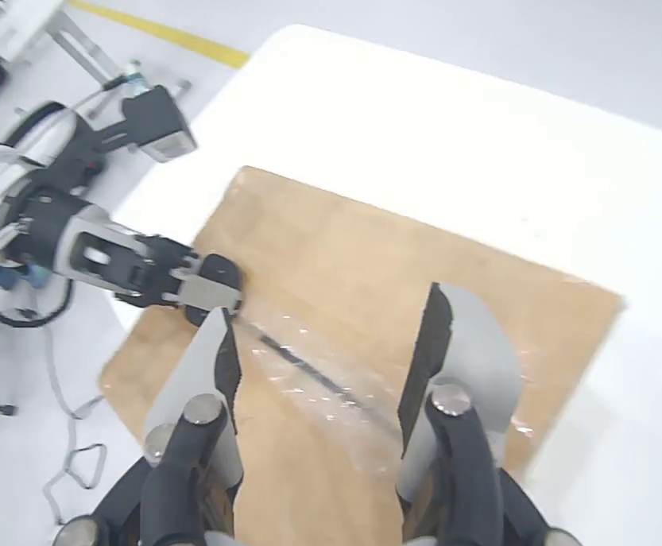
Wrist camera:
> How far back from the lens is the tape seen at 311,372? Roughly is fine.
0.2m
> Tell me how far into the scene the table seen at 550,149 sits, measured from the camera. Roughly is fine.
0.4m
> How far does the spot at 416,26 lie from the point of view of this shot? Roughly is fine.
1.5m
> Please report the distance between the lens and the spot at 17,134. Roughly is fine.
1.8m
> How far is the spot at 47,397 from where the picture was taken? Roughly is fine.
1.5m
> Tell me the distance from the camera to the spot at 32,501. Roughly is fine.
1.3m
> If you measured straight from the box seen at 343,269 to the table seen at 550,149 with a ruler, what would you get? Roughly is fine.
0.3m
